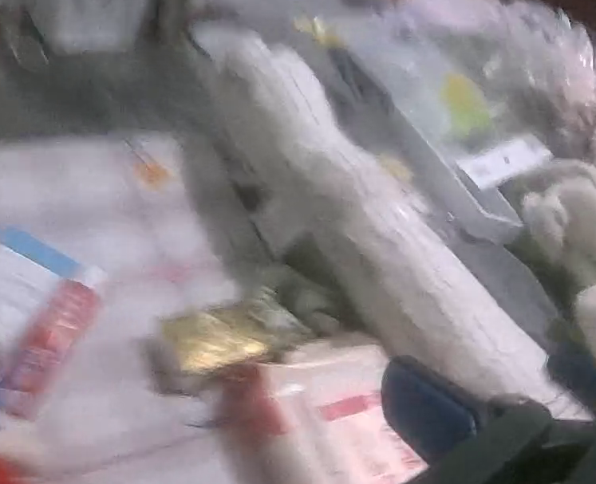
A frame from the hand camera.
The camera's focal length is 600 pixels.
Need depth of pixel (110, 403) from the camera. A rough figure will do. Pixel (110, 403) appears at a camera distance of 40 cm.
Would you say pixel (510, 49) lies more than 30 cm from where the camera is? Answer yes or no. yes
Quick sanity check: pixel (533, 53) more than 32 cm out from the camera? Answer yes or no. yes
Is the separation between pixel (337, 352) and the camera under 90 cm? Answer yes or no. yes
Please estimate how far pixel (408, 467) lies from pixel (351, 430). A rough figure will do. The vector from pixel (408, 467) to pixel (351, 430) has a length of 5 cm.
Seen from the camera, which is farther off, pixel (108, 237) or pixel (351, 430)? Given pixel (108, 237) and pixel (351, 430), the farther one from the lens is pixel (108, 237).
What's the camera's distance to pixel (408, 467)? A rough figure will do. Relative to the camera, pixel (408, 467) sits at a depth of 38 cm.
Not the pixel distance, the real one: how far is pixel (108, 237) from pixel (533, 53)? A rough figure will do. The direct distance between pixel (108, 237) and pixel (533, 53) works out to 55 cm.
